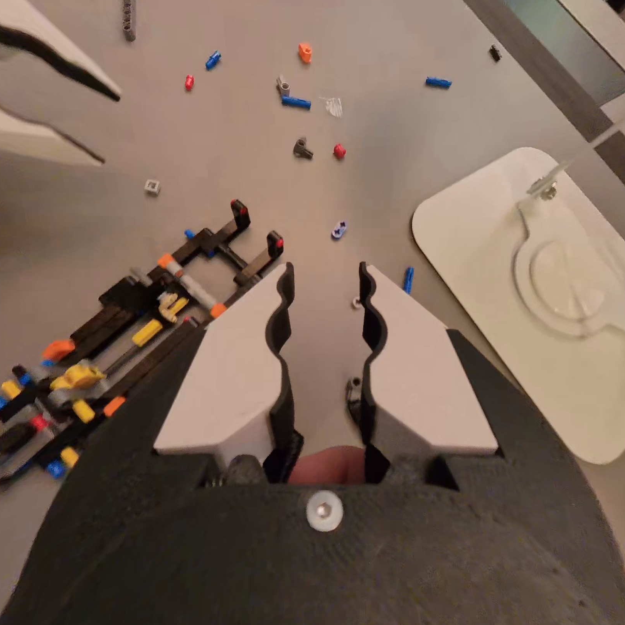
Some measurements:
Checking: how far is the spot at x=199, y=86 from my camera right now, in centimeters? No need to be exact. About 25 cm from the camera.
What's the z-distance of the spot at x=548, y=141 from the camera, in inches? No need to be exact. Around 11 in.
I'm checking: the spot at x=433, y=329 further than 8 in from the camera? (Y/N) N
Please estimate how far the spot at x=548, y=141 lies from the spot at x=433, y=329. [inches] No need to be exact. Close to 12 in.
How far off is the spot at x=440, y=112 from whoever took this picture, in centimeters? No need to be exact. Close to 27 cm.
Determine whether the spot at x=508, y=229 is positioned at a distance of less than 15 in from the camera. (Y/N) Y
